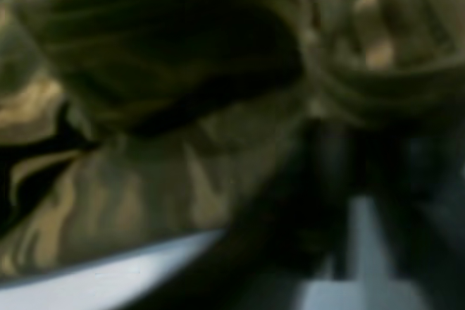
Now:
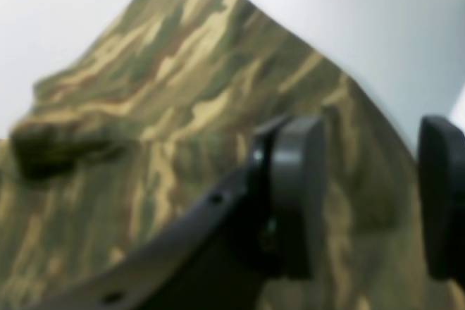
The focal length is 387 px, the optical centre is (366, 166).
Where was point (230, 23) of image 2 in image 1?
out of view
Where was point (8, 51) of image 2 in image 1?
out of view
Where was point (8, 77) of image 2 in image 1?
out of view
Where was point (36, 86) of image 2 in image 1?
out of view
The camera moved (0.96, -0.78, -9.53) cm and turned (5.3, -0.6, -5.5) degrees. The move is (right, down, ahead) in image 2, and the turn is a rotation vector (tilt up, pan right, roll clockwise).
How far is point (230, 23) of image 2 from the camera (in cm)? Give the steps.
Match in image 1: out of view, so can't triangulate
Estimated depth ≈ 29.8 cm
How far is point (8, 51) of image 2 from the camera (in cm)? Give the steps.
Match in image 1: out of view, so can't triangulate
Estimated depth ≈ 38.0 cm
